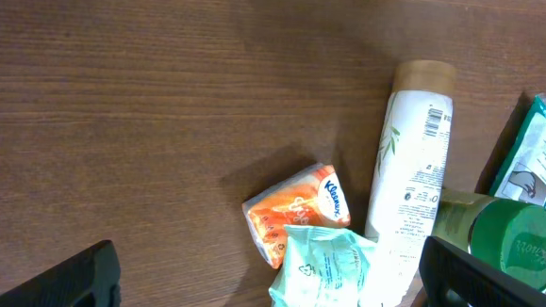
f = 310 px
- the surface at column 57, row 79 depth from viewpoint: 20.0 cm.
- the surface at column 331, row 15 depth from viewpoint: 26.3 cm.
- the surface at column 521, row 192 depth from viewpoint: 31.2 cm.
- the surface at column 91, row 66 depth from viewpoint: 20.6 cm.
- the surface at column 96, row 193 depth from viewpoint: 20.8 cm.
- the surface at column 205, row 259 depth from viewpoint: 23.3 cm.
